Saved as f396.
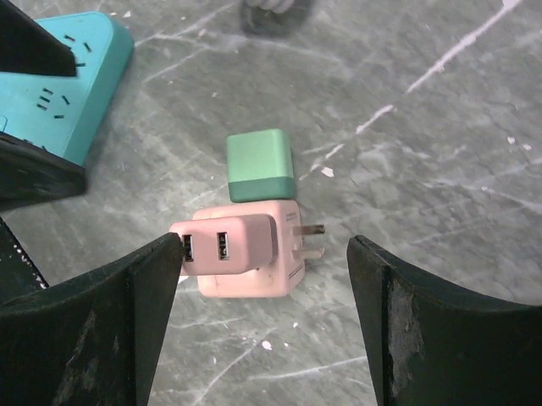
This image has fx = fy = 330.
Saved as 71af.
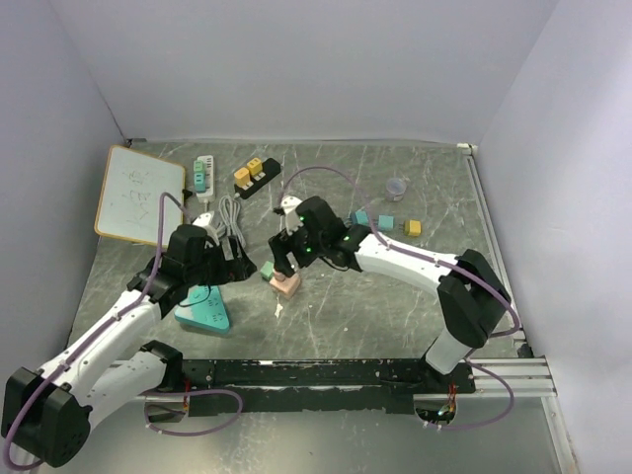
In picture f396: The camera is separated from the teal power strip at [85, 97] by 24.4 centimeters.
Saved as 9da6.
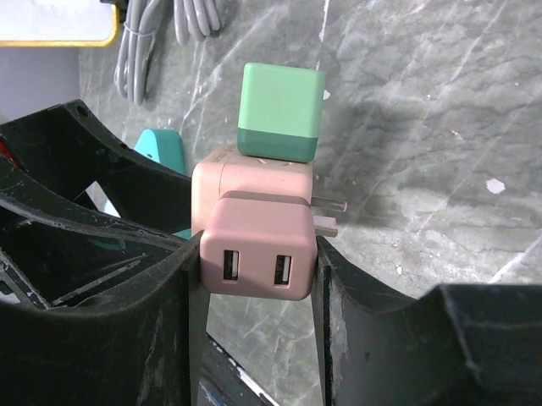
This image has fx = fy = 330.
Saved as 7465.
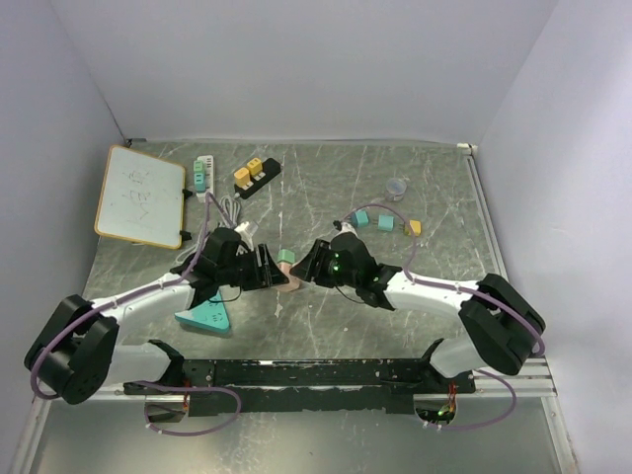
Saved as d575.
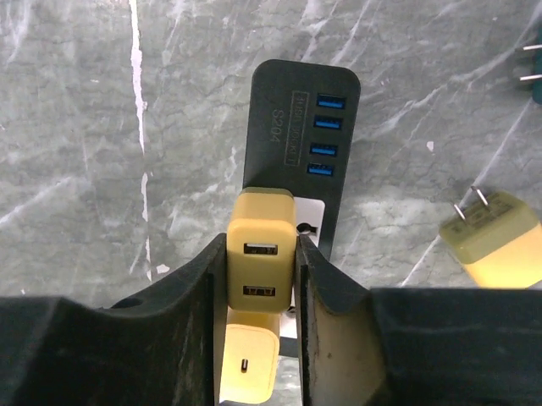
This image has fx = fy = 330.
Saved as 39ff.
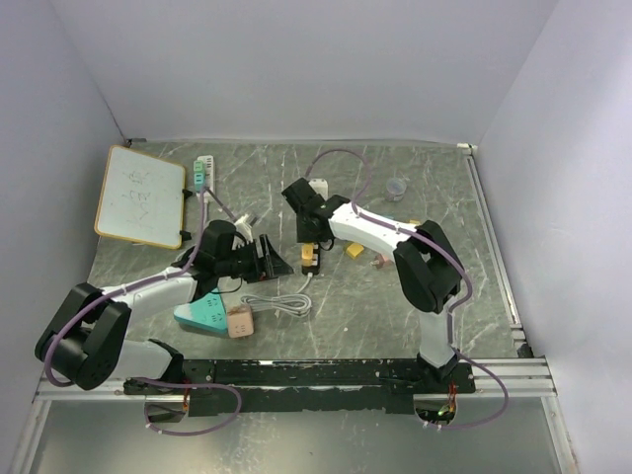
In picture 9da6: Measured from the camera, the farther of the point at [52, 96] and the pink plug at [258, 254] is the point at [52, 96].
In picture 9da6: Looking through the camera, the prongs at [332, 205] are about 19.6 centimeters away.
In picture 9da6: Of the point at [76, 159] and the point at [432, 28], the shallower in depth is the point at [432, 28].
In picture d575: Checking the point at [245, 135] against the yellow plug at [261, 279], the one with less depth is the yellow plug at [261, 279].
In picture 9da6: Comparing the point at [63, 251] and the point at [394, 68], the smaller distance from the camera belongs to the point at [63, 251].
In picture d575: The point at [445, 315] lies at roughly 3.2 centimeters from the camera.
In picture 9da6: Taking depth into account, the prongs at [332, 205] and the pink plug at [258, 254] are 9.1 centimeters apart.
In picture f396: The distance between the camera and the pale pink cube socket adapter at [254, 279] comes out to 18.8 centimeters.
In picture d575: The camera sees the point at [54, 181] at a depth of 20.3 centimeters.
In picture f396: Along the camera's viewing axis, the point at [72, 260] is 29.0 centimeters out.
